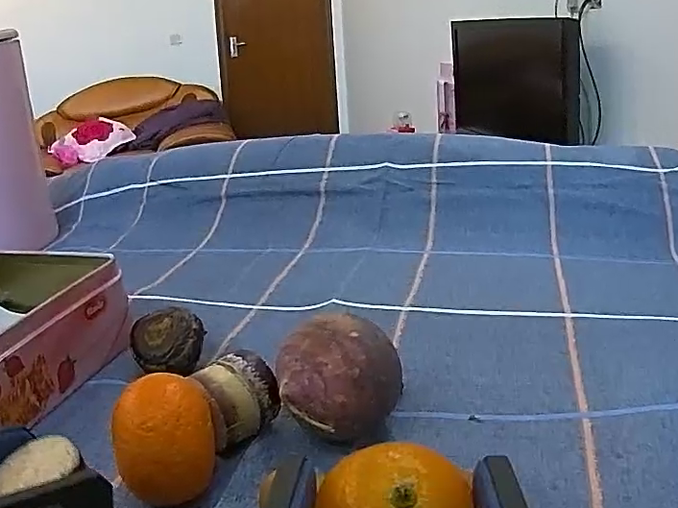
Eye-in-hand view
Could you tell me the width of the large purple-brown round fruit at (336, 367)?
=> 0.048 meters
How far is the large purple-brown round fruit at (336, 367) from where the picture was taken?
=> Its depth is about 0.211 meters.
